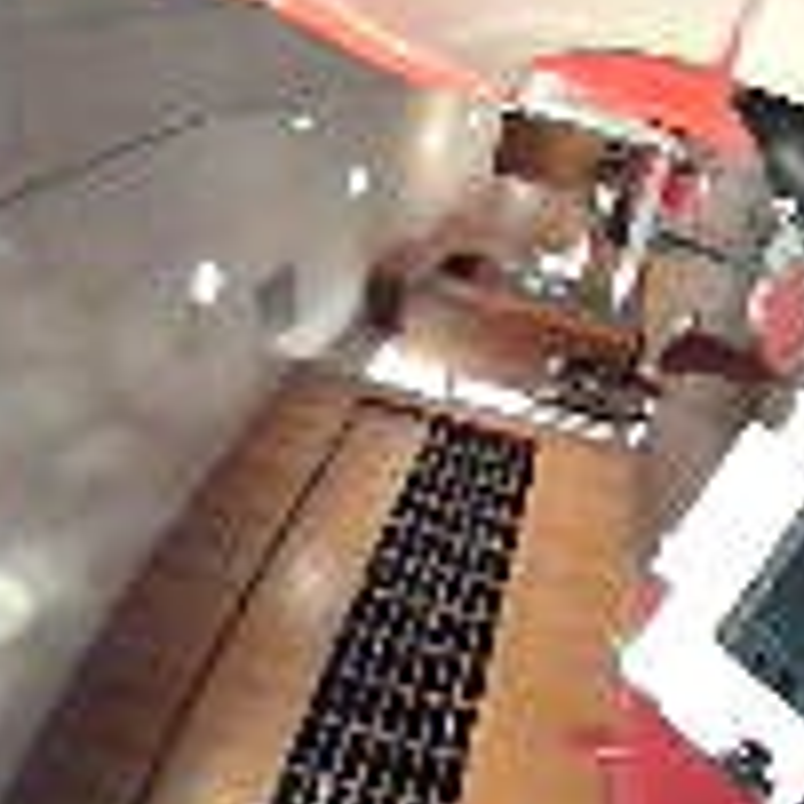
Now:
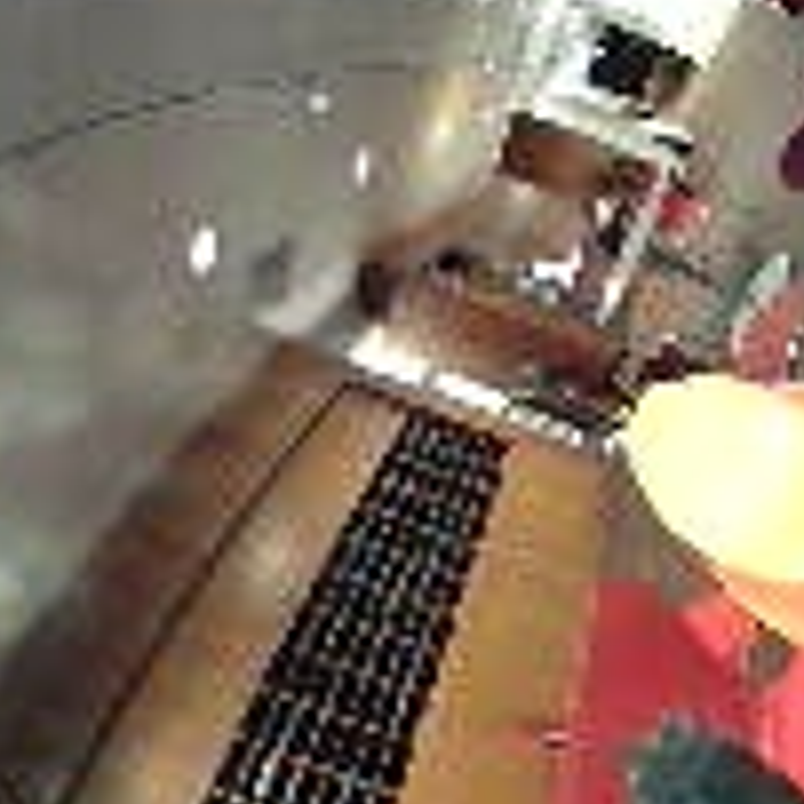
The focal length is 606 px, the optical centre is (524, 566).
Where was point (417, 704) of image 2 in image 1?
[467, 717]
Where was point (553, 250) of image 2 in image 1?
[558, 244]
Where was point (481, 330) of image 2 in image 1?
[495, 331]
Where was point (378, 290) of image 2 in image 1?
[387, 304]
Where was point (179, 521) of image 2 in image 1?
[209, 557]
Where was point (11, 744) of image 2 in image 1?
[62, 795]
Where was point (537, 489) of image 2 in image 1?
[569, 488]
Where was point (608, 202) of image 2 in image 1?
[610, 189]
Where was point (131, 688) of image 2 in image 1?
[177, 727]
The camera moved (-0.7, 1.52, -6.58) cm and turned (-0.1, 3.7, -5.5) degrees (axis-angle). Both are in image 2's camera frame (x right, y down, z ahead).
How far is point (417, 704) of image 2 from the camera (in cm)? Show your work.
Match in image 1: (467, 717)
Lens distortion: small
Without the rotation = (467, 717) rotated by (0.1, -3.7, 5.5) degrees = (413, 709)
Disparity in y = 709 − 704 = 5 px, too small to triangulate
Depth by eye ≈ 322.4 cm
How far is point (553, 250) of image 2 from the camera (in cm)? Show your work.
Match in image 1: (558, 244)
Lens distortion: too large to triangulate
Depth by eye ≈ 589.6 cm
